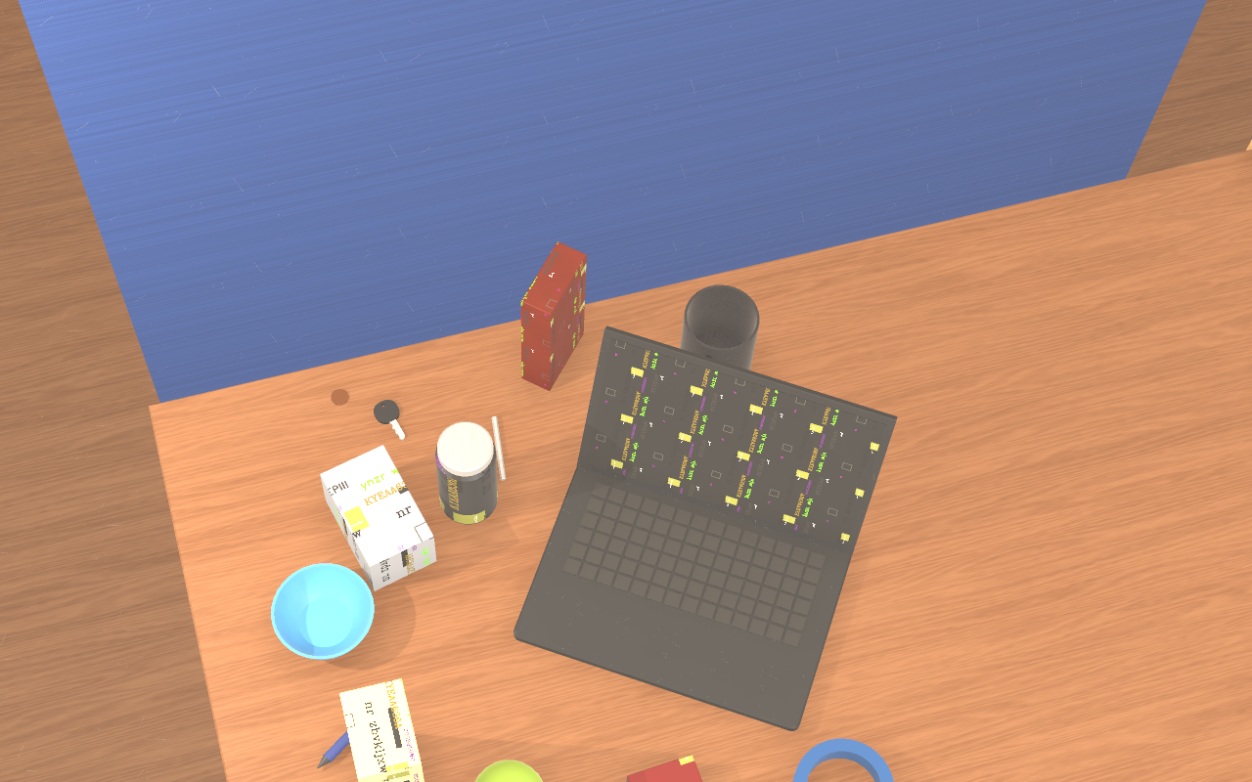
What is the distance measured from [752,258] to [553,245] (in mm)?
324

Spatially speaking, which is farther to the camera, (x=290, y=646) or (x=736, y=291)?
(x=736, y=291)

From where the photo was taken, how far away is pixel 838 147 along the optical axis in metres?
2.654

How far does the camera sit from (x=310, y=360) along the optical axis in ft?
9.012

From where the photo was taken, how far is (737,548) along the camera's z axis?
7.354ft

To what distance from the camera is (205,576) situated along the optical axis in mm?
2216

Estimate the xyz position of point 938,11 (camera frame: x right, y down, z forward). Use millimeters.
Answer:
(369, -449, 2446)

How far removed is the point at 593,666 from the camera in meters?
2.186

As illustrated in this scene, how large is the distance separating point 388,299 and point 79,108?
0.606 meters

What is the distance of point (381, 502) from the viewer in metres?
2.187

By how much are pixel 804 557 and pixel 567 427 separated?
0.994ft

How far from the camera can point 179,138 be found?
7.360 ft

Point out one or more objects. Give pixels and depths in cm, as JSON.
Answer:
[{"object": "box", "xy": [553, 316], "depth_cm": 219.2}]

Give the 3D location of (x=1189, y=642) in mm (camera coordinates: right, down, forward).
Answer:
(606, 271, 2224)

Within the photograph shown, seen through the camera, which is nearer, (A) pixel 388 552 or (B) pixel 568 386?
(A) pixel 388 552

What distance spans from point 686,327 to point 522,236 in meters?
0.433

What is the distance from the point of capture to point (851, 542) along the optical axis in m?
2.233
